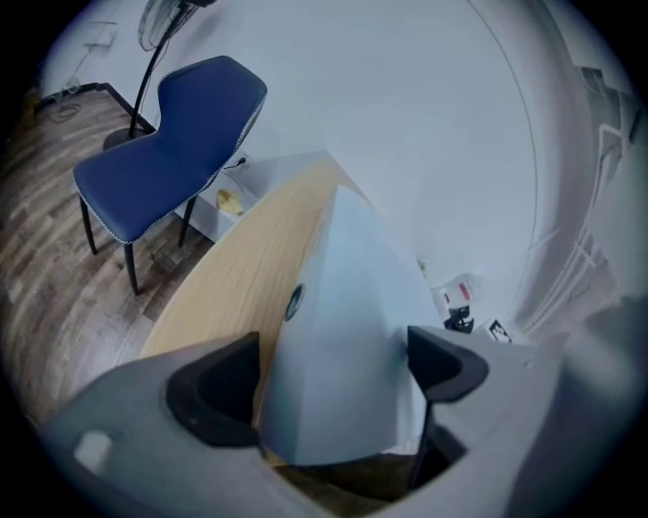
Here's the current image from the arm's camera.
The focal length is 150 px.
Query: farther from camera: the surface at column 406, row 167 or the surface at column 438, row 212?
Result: The surface at column 438, row 212
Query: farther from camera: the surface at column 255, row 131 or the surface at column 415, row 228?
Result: The surface at column 415, row 228
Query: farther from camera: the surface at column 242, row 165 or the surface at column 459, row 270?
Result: The surface at column 459, row 270
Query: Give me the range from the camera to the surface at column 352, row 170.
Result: 31.4 inches
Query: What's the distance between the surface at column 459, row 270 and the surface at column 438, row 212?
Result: 31.7 inches
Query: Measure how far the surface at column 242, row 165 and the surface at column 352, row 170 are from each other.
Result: 26.4 inches
